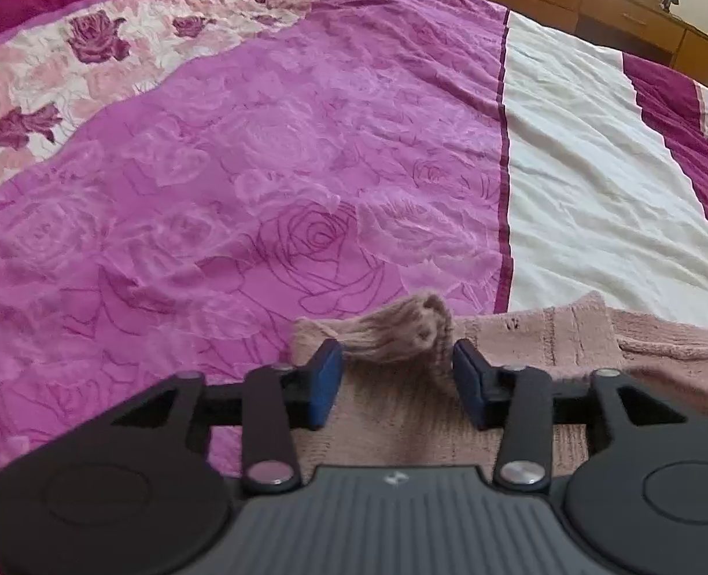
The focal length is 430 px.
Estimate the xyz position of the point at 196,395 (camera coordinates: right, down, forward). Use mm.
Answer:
(-35, 24, 89)

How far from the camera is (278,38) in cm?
63.3

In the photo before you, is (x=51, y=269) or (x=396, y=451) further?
(x=51, y=269)

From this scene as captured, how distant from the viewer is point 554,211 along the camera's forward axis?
356 mm

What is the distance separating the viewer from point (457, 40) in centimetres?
64.9

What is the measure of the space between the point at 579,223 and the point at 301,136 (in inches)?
10.66

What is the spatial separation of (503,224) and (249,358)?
0.748ft

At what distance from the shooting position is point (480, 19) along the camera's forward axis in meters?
0.758

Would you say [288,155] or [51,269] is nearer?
[51,269]

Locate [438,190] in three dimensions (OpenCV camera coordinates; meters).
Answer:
(0.073, -0.085, 0.364)

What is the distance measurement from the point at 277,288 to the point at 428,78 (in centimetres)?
45.1

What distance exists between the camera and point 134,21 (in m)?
0.549

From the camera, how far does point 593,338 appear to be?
24.0cm

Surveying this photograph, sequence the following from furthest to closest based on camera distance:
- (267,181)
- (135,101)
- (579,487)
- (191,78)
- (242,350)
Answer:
1. (191,78)
2. (135,101)
3. (267,181)
4. (242,350)
5. (579,487)

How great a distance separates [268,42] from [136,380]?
1.991ft

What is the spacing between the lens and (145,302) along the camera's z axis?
22.6 cm

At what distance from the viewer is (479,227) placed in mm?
330

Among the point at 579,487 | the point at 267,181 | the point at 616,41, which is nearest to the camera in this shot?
the point at 579,487

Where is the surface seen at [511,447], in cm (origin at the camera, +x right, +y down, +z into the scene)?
(2.7, 2.9, 6.8)

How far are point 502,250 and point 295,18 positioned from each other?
73.3cm

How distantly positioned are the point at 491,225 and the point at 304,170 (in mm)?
159

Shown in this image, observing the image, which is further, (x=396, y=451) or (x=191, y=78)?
(x=191, y=78)

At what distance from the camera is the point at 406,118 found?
17.99 inches
